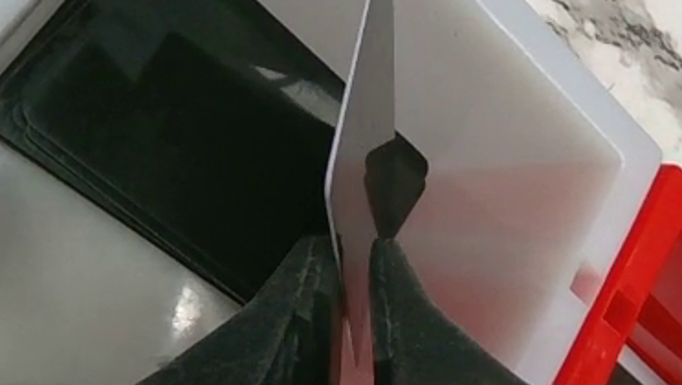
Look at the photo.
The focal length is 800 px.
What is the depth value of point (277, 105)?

18.4 centimetres

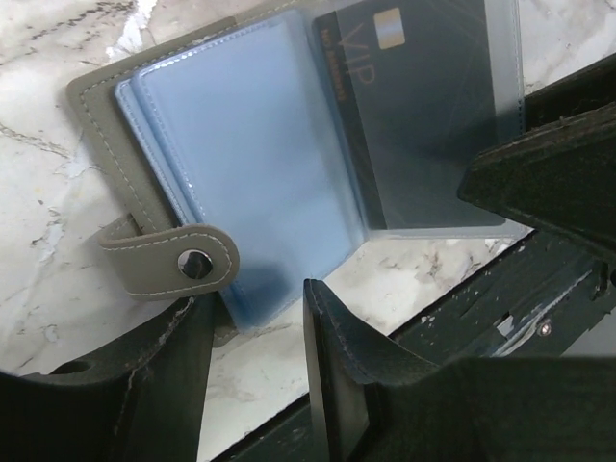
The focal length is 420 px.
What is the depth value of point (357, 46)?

13.8 centimetres

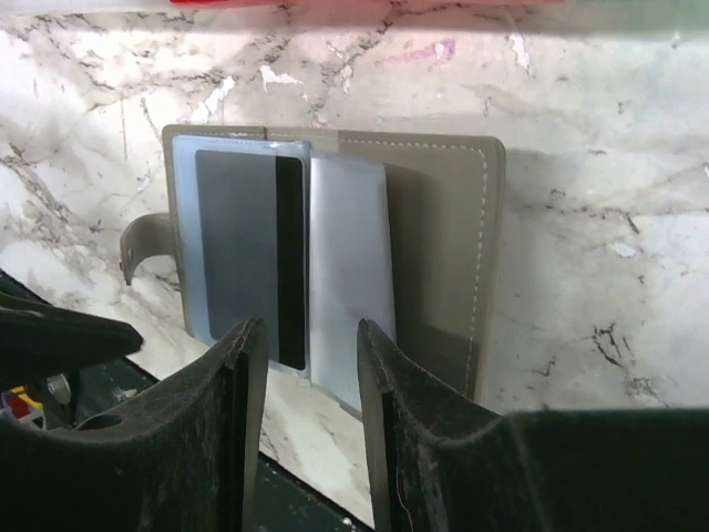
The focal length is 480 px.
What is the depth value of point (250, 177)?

17.7 centimetres

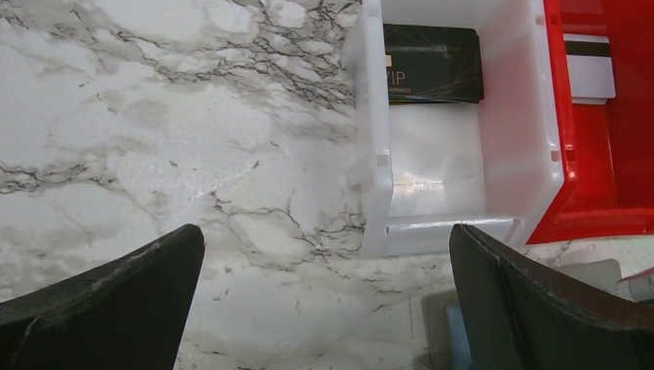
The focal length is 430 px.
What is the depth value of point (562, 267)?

33.3 centimetres

